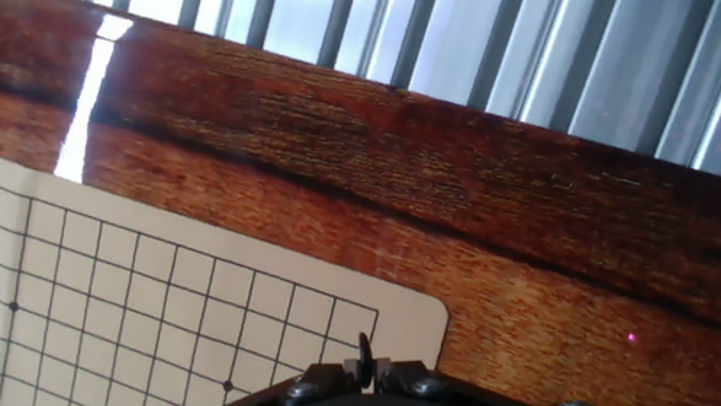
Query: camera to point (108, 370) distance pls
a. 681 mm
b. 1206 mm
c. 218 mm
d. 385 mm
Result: d. 385 mm
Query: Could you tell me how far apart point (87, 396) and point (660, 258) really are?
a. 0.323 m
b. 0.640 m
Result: a. 0.323 m
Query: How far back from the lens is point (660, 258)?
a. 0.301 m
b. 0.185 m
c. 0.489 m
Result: a. 0.301 m
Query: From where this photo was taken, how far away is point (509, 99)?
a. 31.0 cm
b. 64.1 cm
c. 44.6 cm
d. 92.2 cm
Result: a. 31.0 cm
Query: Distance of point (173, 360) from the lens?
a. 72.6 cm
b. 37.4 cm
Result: b. 37.4 cm
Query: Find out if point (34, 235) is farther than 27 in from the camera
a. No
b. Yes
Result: a. No
